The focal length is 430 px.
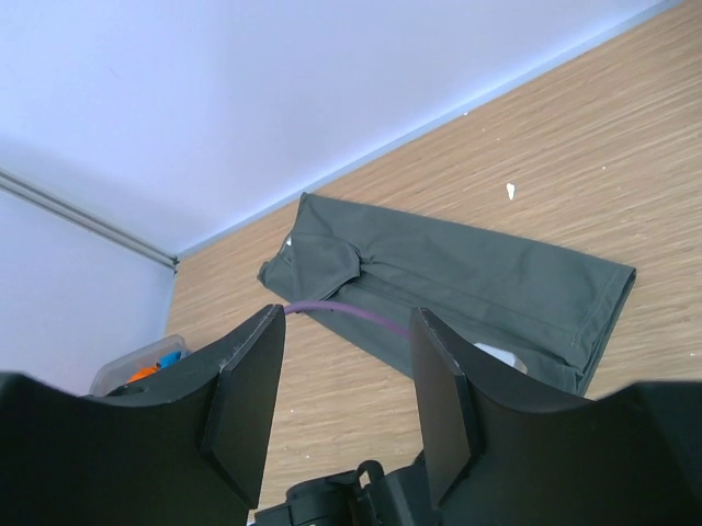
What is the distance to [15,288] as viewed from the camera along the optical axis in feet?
2.705

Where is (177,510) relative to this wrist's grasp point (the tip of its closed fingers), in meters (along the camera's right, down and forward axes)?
(-0.026, 0.022, -0.081)

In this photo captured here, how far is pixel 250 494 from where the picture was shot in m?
0.104

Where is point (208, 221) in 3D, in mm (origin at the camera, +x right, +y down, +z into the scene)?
(-337, -95, 1006)

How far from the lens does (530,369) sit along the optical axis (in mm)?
486

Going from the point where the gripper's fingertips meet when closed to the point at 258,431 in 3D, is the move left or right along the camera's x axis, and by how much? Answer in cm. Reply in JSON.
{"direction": "left", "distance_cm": 2.2}

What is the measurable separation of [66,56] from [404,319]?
649 mm

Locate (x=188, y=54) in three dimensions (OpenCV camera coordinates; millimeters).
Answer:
(-252, -319, 652)

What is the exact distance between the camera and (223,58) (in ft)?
2.164

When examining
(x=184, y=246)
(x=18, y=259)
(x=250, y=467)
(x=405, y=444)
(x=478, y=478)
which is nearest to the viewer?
(x=478, y=478)

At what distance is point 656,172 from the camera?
0.498 meters

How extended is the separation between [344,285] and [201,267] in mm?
456

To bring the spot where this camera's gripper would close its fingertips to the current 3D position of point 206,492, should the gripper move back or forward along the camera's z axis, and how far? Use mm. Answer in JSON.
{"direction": "back", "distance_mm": 75}

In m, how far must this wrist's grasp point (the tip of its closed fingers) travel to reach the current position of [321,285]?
0.580

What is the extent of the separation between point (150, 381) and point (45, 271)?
3.265ft

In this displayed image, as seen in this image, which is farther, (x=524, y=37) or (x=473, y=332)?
(x=524, y=37)

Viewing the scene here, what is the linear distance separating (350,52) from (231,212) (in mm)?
471

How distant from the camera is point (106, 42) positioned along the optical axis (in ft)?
2.077

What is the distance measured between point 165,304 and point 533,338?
2.823 ft

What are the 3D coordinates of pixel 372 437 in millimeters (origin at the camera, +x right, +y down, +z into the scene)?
(26, 233, 568)

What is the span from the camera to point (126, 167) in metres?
0.852

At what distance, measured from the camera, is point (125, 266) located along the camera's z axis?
3.378ft

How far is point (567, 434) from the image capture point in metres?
0.047

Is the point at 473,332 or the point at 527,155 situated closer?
the point at 473,332

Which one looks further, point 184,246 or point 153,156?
point 184,246

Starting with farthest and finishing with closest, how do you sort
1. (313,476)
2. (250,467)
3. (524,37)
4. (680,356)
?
1. (524,37)
2. (313,476)
3. (680,356)
4. (250,467)

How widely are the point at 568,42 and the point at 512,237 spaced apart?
0.329 meters
